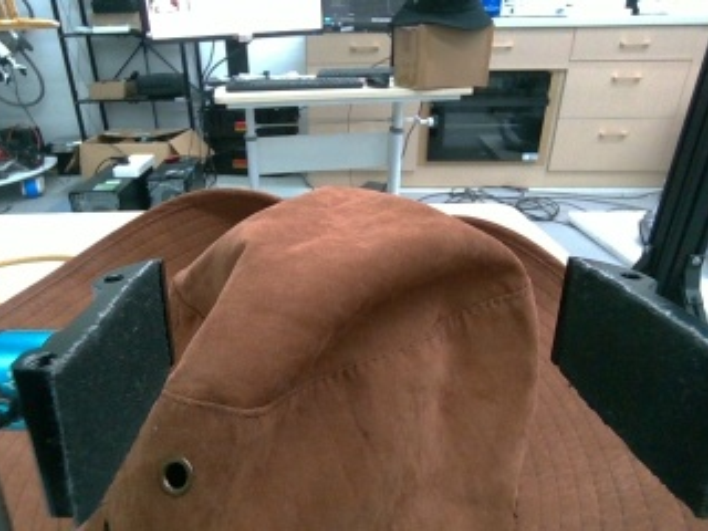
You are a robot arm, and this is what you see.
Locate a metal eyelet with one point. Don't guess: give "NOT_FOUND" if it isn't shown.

(175, 474)

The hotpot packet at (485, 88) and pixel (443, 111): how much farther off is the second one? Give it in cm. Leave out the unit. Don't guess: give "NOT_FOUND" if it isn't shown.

NOT_FOUND

